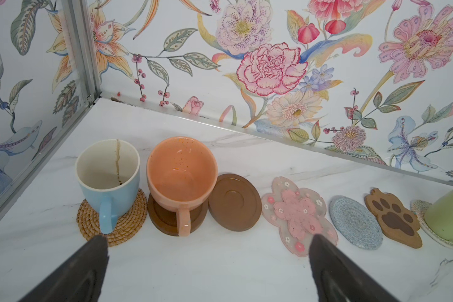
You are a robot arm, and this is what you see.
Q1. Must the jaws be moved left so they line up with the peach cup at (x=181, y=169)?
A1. Yes.

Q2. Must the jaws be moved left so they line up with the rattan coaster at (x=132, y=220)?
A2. Yes.

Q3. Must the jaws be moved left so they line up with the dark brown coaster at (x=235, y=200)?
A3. No.

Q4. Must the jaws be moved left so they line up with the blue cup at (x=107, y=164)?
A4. Yes.

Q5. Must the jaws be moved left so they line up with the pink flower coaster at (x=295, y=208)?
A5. No.

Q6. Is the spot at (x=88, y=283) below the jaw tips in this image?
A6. Yes.

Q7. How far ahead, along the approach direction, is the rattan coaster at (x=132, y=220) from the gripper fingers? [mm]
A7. 187 millimetres.

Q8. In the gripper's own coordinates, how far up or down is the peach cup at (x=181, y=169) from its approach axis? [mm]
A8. Down: 164 millimetres.

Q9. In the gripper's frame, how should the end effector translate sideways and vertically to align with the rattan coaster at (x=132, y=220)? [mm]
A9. Left: 124 millimetres, down: 194 millimetres.

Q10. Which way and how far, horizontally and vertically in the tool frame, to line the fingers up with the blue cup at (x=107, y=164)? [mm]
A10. Left: 161 millimetres, down: 113 millimetres.

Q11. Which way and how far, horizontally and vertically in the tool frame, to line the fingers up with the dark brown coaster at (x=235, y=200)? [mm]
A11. Right: 57 millimetres, down: 214 millimetres.

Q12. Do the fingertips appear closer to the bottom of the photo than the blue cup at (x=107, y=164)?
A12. Yes.

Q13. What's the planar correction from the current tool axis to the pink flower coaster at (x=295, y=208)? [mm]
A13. Right: 185 millimetres, down: 244 millimetres.

